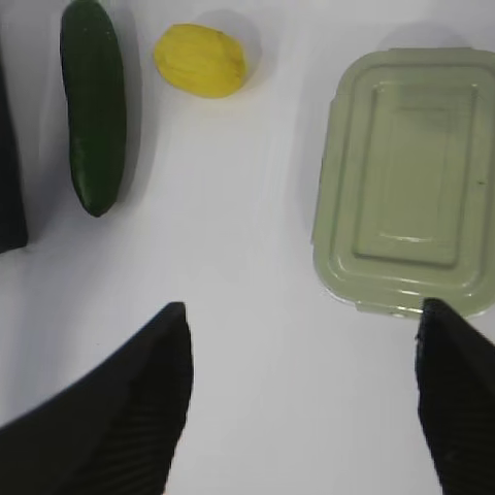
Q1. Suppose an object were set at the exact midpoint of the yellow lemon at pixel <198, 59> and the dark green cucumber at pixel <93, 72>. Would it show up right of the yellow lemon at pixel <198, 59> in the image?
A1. no

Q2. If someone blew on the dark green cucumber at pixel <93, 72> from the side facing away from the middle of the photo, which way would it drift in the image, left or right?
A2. right

